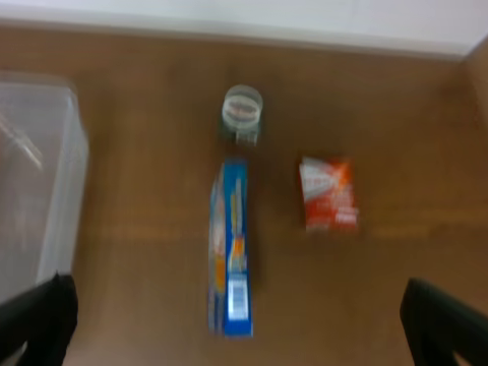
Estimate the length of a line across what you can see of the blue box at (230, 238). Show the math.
Actual size ≈ 17.4 cm
Endpoints: (230, 161), (230, 336)
Apparent size = 336 - 161 = 175 px
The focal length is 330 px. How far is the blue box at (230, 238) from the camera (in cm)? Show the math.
Depth = focal length * actual size / apparent size = 330 * 17.4 / 175 = 32.8 cm
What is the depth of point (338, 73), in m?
0.545
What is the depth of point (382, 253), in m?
0.451
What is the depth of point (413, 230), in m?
0.470
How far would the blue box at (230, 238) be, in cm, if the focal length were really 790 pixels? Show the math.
Depth = focal length * actual size / apparent size = 790 * 17.4 / 175 = 78.5 cm
